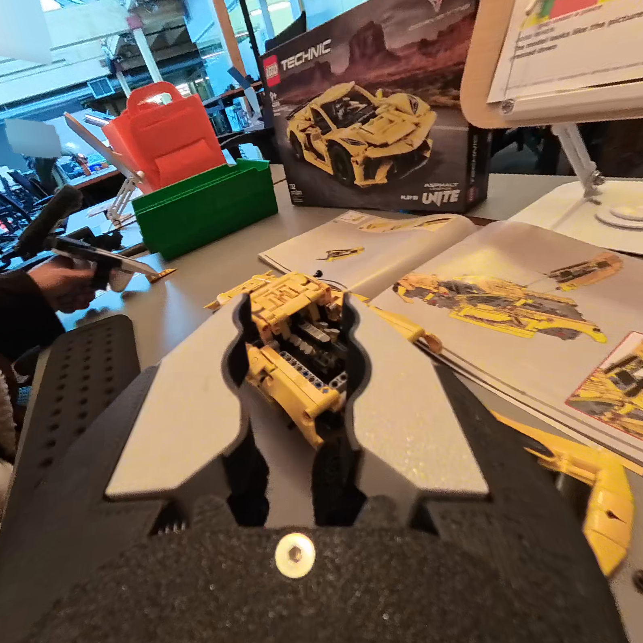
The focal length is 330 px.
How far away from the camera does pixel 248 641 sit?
4.0 cm

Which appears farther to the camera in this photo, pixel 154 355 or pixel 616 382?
pixel 154 355

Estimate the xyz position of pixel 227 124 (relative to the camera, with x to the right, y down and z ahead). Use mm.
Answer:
(-1284, -2619, 4359)

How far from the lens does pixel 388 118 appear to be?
0.484 meters

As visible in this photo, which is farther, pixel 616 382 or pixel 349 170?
pixel 349 170

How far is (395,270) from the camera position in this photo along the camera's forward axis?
36.9 cm

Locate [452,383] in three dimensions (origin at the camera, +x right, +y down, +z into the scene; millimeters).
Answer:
(35, 17, 90)

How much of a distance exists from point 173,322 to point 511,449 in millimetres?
440

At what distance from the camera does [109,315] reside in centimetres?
50.7

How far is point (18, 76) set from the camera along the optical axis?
456.5 cm

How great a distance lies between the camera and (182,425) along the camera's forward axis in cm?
7.3

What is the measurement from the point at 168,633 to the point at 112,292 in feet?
2.189

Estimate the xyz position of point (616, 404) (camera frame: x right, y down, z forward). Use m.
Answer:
(0.180, 0.052, 0.213)

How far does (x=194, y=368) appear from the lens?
0.090m

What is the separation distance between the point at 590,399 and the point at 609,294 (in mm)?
118

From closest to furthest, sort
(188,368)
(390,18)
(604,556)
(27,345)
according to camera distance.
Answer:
(188,368) → (604,556) → (390,18) → (27,345)

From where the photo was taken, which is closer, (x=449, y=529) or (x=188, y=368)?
(x=449, y=529)

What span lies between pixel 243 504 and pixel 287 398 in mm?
75

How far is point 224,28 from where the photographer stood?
4.460 m

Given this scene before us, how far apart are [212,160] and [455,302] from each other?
3.609ft

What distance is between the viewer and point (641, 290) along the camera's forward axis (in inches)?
11.05

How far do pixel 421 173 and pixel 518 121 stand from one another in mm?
160

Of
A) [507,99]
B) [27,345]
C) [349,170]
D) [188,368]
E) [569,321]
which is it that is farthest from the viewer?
[349,170]
